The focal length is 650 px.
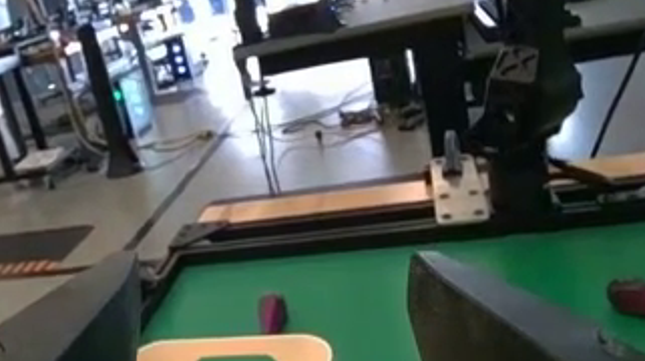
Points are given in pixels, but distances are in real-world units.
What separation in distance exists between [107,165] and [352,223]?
3.419m

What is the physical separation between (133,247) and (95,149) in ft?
5.081

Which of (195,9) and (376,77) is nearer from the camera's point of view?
(376,77)

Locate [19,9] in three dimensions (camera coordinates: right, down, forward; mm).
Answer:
(-1910, -1088, 3860)

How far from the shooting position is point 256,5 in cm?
127.3

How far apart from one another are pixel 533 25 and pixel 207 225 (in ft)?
1.344

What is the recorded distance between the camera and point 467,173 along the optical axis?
0.762 metres

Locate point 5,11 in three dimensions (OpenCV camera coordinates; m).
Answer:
(-1.949, -1.049, 3.751)

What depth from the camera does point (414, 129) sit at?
11.576 feet

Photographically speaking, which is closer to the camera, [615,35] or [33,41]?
[615,35]

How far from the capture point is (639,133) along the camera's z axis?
291.7 cm

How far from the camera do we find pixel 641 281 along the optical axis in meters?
0.517

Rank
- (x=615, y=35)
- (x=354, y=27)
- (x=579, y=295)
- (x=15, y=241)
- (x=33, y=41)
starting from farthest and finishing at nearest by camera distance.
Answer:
(x=33, y=41) → (x=15, y=241) → (x=354, y=27) → (x=615, y=35) → (x=579, y=295)

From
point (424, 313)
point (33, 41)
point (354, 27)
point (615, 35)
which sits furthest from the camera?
point (33, 41)

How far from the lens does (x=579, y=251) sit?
609mm

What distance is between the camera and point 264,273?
671mm

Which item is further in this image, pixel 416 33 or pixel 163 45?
pixel 163 45

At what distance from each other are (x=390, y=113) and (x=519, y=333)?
3776mm

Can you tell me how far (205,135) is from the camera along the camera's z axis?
4301 millimetres

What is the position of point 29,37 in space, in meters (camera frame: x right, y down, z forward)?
(-1.786, -0.879, 3.744)

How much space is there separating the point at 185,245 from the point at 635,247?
0.439 meters

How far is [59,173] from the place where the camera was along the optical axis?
13.639 feet

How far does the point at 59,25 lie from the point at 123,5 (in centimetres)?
73.4
